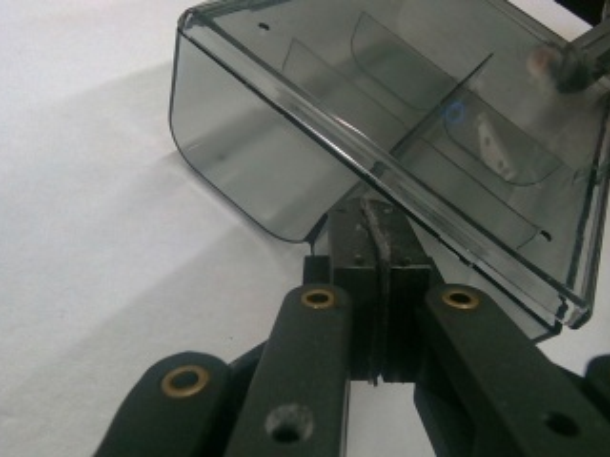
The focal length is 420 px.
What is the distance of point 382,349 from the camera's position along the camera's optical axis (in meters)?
0.076

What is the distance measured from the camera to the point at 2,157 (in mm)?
122

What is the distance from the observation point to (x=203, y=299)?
0.386 feet

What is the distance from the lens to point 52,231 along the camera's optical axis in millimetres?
114

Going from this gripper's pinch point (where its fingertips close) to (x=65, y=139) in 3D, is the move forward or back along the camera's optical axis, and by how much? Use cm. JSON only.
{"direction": "forward", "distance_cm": 2.1}

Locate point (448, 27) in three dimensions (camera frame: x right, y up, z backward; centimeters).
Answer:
(7.8, 10.9, -22.0)

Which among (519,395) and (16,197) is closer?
(519,395)

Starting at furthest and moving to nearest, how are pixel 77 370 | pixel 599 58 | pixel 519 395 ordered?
pixel 599 58 > pixel 77 370 > pixel 519 395

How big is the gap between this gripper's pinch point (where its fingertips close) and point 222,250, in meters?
0.044

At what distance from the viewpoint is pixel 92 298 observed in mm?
108

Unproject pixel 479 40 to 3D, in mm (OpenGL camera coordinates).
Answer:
(95, 102, -220)

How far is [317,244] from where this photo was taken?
128 mm

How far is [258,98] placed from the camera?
4.23 inches

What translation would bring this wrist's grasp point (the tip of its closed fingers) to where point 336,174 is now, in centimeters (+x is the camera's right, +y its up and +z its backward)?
(-0.6, 1.5, 1.0)

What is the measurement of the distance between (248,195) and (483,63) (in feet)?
0.537

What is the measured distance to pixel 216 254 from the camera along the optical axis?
5.02 inches

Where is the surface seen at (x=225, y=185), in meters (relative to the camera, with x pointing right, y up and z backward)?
(-0.026, 0.014, -0.138)

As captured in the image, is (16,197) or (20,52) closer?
(16,197)

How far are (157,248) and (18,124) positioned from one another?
59 mm

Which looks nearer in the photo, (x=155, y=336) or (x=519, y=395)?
(x=519, y=395)

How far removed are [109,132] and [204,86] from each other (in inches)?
1.78

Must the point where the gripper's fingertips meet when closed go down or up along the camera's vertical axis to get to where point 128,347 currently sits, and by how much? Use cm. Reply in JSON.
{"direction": "down", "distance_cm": 2.8}

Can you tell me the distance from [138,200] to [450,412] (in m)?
0.105

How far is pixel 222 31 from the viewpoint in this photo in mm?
113

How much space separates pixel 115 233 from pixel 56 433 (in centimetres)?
5.2

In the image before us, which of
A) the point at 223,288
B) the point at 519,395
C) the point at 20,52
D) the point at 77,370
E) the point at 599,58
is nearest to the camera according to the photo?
the point at 519,395

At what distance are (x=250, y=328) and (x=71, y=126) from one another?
0.289 feet
